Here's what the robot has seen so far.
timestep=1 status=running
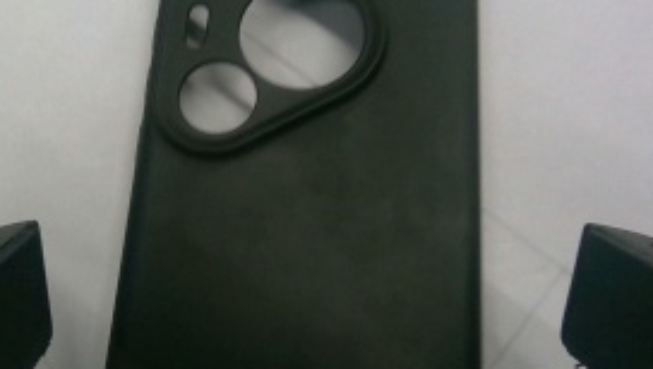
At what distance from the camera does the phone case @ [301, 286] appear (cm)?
approx. 11.2 centimetres
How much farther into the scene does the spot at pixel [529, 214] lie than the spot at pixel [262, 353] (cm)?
approx. 2.0 centimetres
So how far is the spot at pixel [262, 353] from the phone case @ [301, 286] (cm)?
approx. 1.6 centimetres
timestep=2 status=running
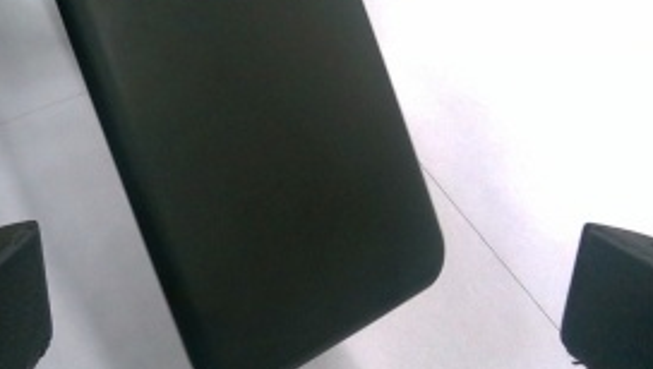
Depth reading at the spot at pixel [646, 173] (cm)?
approx. 26.4 centimetres
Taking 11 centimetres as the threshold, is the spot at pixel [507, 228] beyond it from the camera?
yes
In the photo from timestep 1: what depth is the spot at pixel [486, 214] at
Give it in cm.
approx. 12.7 centimetres
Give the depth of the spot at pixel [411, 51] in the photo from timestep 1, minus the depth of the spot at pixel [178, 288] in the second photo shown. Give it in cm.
2.2 centimetres
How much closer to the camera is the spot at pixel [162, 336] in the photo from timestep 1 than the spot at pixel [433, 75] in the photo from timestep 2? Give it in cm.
19.1 centimetres
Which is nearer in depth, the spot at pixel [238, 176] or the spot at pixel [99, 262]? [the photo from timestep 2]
the spot at pixel [238, 176]
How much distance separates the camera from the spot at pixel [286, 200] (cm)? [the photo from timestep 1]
approx. 11.6 centimetres
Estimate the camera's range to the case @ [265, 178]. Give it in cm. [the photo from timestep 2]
approx. 11.9 centimetres
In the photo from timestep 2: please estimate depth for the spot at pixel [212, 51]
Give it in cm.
approx. 11.6 centimetres
